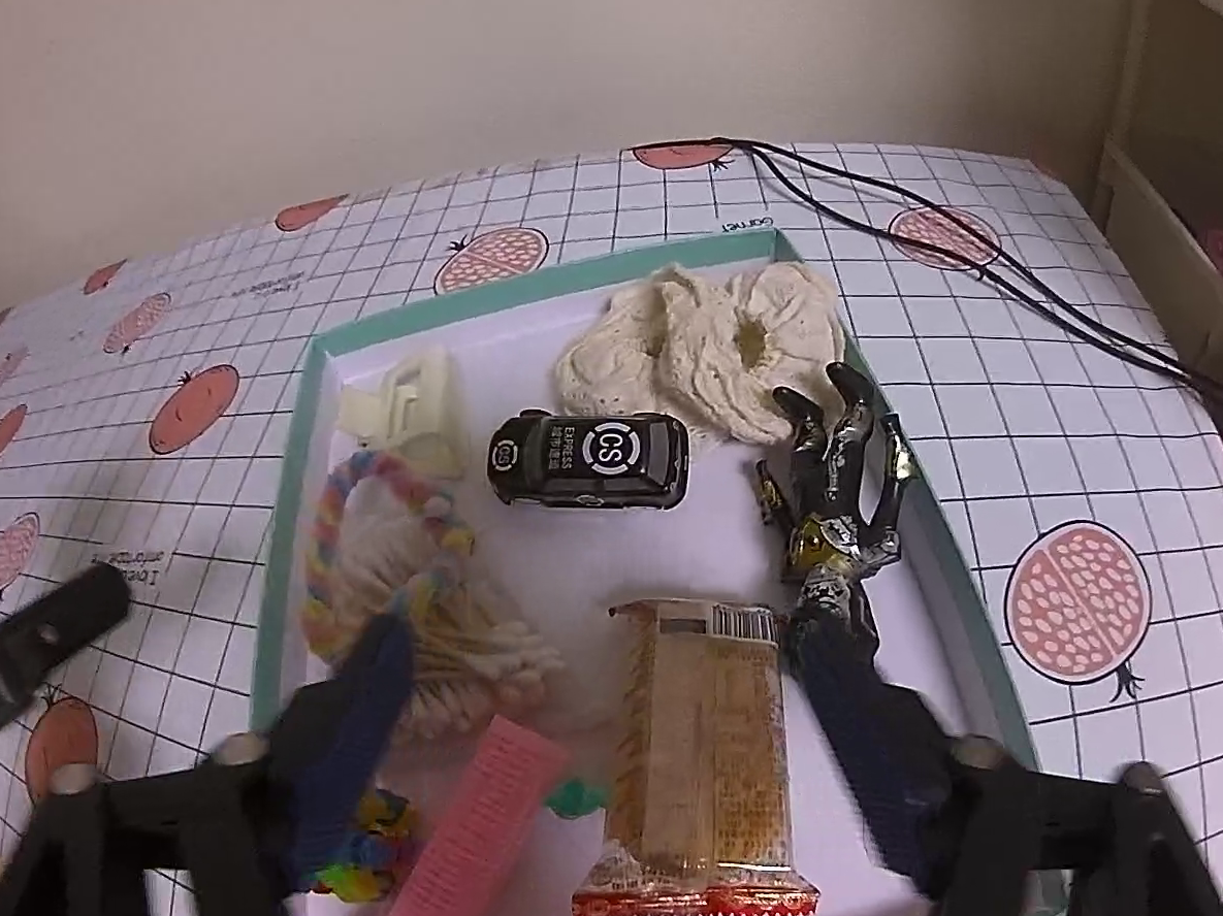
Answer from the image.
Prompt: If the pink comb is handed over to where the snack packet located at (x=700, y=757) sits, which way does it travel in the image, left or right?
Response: right

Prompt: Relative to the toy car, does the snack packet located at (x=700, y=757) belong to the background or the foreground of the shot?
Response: the foreground

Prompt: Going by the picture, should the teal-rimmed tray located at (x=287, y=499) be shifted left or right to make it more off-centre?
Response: left

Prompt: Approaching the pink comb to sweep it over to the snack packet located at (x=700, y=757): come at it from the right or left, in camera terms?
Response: left

